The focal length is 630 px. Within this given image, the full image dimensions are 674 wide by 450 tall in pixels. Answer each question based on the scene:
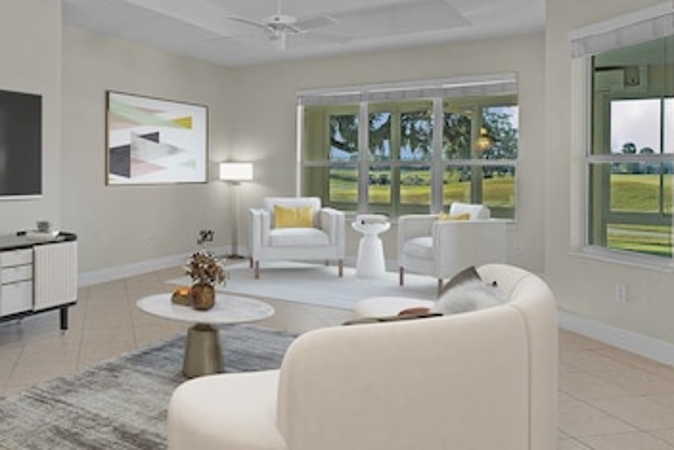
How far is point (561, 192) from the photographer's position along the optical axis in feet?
17.2

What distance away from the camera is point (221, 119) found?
8439 millimetres

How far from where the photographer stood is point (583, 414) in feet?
11.4

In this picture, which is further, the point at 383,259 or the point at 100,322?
the point at 383,259

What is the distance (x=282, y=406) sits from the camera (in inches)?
78.1

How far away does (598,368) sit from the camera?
4.26 meters

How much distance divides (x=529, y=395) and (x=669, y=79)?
3.03m

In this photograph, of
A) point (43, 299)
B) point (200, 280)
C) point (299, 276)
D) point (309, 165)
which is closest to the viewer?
point (200, 280)

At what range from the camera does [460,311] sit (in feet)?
8.33

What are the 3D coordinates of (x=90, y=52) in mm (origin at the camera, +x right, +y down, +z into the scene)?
(-2555, -1795, 6151)

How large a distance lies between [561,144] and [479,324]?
3455 millimetres

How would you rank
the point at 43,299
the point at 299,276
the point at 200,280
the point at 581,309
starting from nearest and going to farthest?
1. the point at 200,280
2. the point at 43,299
3. the point at 581,309
4. the point at 299,276

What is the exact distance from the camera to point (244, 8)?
6.22 meters

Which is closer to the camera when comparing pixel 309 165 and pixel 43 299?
pixel 43 299

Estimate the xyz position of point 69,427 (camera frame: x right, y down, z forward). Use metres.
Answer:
(-1.24, 0.94, 2.83)

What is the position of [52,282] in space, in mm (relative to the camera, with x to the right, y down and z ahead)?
(-2061, 422, 4342)

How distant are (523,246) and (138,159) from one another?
4.36 m

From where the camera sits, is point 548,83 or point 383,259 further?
point 383,259

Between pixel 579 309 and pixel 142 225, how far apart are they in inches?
177

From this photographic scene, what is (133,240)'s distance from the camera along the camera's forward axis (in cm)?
694

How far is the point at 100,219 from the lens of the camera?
6453 mm

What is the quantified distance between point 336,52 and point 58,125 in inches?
155

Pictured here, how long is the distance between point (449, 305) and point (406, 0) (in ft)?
14.4
